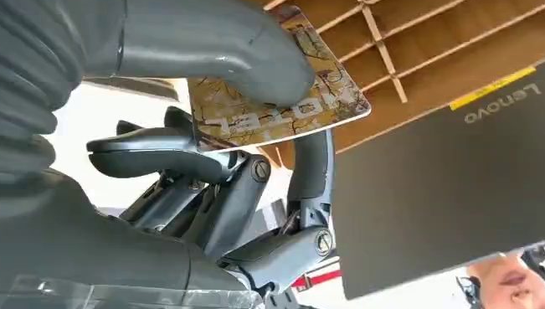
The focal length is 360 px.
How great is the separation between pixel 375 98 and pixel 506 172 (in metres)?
0.124

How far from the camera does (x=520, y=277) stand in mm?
697

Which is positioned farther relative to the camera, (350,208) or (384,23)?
(350,208)

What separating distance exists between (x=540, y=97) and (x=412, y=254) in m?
0.165

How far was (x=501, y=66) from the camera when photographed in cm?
21.7

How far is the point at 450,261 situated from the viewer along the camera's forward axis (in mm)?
263

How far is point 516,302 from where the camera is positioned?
26.51 inches

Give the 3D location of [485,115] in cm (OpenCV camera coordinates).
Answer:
(18.5, -3.4, 30.1)

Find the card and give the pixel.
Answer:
(309, 113)

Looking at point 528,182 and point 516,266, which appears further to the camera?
point 516,266

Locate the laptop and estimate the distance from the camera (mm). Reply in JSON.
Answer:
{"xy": [484, 154], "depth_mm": 285}

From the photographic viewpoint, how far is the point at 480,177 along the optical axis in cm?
27.8

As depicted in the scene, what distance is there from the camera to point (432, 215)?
0.948ft

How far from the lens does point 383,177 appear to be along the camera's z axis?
337 millimetres

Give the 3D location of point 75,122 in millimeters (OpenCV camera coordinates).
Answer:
(-171, -28, 332)

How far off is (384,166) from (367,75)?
13.5 centimetres

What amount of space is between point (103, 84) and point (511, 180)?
0.332m

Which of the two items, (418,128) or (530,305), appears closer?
(418,128)

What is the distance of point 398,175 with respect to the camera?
0.327m
